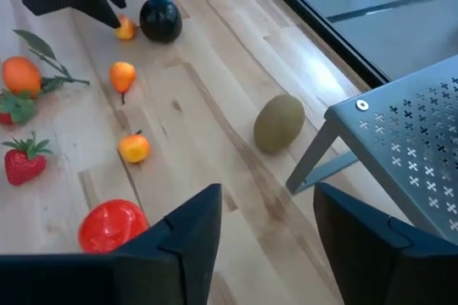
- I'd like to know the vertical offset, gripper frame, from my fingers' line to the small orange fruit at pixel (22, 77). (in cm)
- Up: 2.5 cm.
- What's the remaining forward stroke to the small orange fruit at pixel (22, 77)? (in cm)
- 21.0 cm.
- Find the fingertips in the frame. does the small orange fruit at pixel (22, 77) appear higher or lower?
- Higher.
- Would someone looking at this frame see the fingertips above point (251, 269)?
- Yes.
